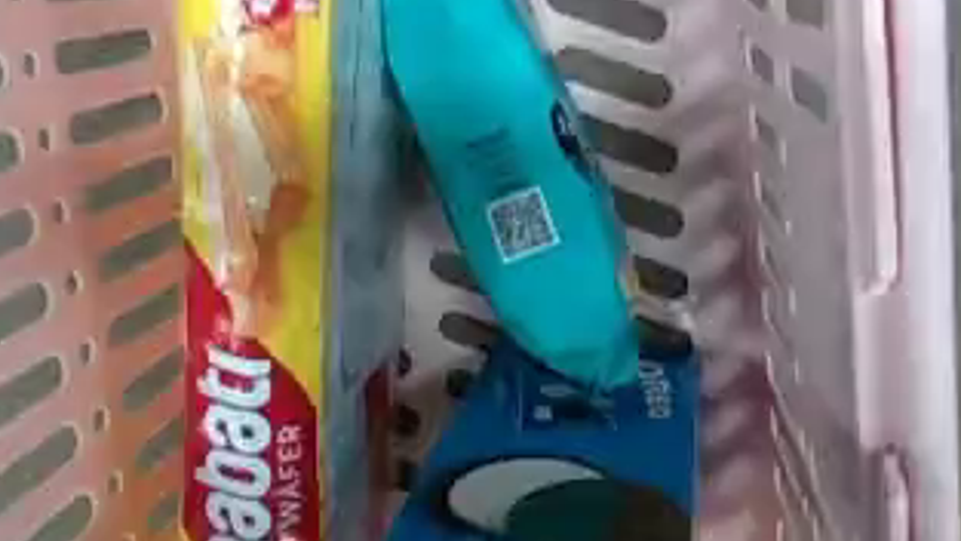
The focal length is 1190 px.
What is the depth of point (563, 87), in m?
0.298
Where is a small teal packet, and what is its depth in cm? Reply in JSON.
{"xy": [529, 204], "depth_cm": 28.7}
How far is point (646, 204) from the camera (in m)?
0.335
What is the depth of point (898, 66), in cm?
17.4
